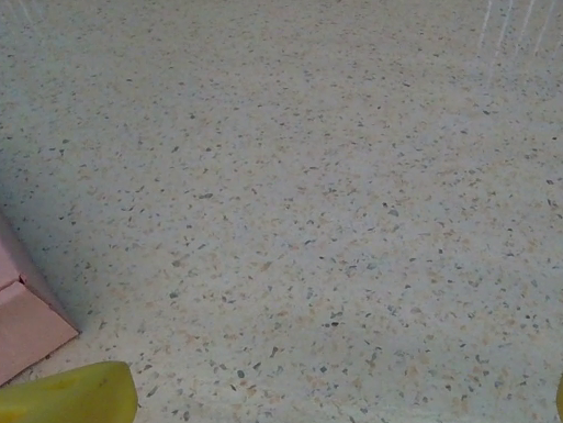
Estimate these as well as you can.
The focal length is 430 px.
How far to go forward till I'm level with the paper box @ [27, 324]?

Roughly 2.4 in ahead of the tips.

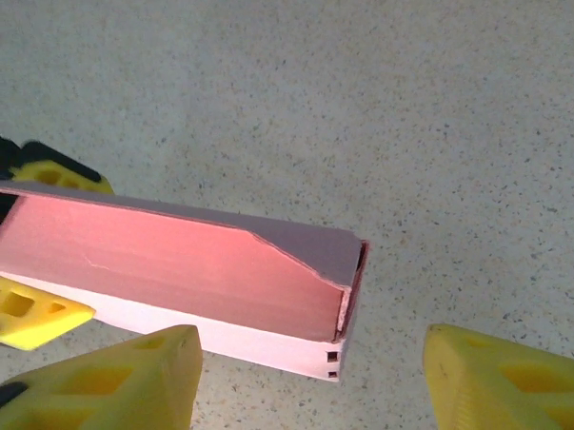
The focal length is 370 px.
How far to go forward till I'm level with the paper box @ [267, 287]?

Roughly 1.6 in ahead of the tips.

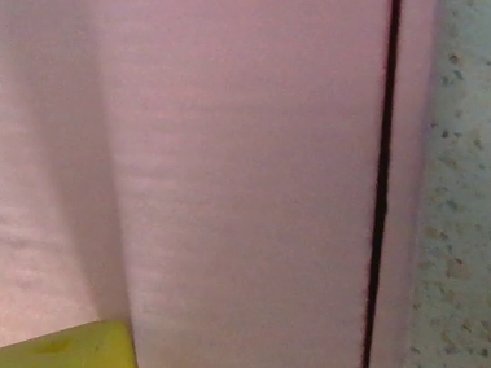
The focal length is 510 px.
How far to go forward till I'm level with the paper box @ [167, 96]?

Roughly 0.8 in ahead of the tips.

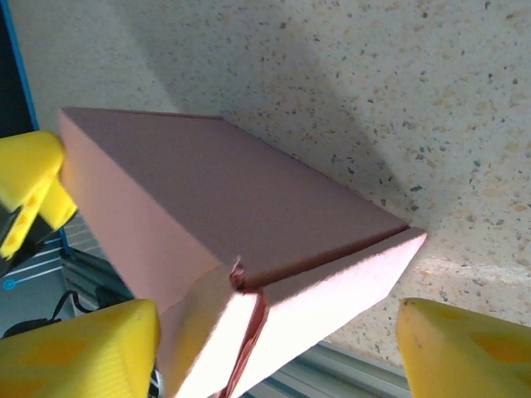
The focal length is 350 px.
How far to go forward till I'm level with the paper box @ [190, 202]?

Roughly 1.5 in ahead of the tips.

